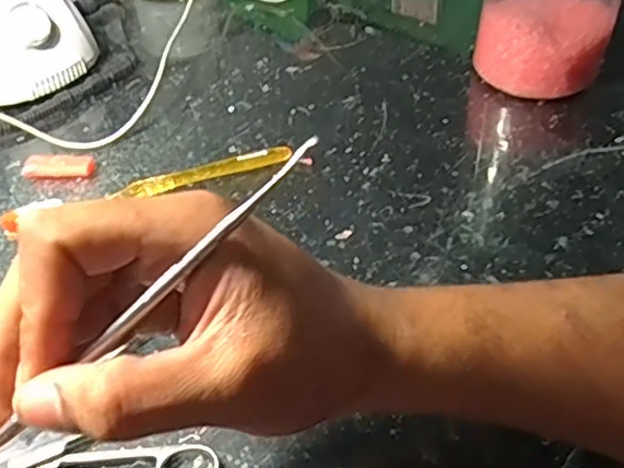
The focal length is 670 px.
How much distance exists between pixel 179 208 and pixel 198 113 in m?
0.33

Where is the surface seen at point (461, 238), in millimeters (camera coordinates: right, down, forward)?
(90, 3, 403)

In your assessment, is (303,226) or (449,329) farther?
(303,226)

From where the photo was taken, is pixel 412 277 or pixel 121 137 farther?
pixel 121 137

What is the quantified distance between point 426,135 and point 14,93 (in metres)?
0.32

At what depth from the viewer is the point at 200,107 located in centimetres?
51.7

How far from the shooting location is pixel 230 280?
193 millimetres

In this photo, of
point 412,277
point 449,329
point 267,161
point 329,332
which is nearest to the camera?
point 329,332

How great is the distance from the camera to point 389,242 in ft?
1.32

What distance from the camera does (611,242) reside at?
398 mm

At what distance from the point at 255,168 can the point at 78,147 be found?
13.2 cm

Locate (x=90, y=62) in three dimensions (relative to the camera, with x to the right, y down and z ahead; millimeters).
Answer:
(-181, -139, 541)

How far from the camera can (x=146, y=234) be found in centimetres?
18.7

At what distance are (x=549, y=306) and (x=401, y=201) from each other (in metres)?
0.19

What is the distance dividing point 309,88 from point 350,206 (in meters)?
0.14

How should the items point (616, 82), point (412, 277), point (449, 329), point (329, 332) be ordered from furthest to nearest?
1. point (616, 82)
2. point (412, 277)
3. point (449, 329)
4. point (329, 332)

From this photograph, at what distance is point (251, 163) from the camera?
1.489 feet

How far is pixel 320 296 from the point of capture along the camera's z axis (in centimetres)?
21.2

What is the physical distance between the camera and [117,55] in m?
0.57

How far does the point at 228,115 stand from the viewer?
0.51m

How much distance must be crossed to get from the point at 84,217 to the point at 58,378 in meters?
0.04

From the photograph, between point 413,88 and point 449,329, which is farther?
point 413,88

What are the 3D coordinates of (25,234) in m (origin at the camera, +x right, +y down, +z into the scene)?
(-0.078, 0.000, 0.180)
